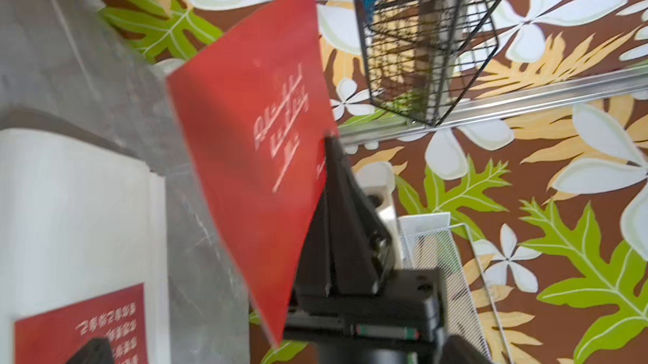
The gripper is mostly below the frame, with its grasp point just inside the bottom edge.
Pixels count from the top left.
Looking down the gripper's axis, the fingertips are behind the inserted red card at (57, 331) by 13 cm.
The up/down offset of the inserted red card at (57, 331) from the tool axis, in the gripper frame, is 15 cm down.
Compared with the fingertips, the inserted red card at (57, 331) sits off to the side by 16 cm left.
